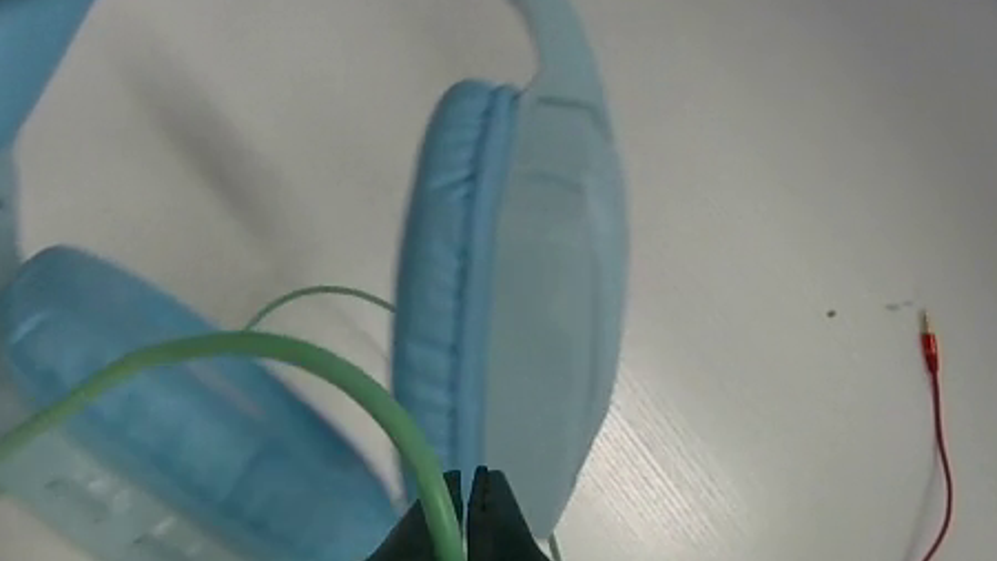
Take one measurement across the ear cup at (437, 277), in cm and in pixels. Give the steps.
Physical size ≈ 2.2 cm
Endpoints: (400, 274), (490, 283)
Apparent size = √((490 - 400)² + (283 - 274)²) = 90 px
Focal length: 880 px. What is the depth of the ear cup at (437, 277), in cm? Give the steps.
Distance = focal length · physical size / apparent size = 880 · 2.2 / 90 = 21.5 cm
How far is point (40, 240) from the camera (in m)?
0.420
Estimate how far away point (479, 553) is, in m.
0.104
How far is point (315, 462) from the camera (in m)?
0.220
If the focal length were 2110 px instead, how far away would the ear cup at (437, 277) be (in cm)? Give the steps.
Distance = focal length · physical size / apparent size = 2110 · 2.2 / 90 = 51.6 cm
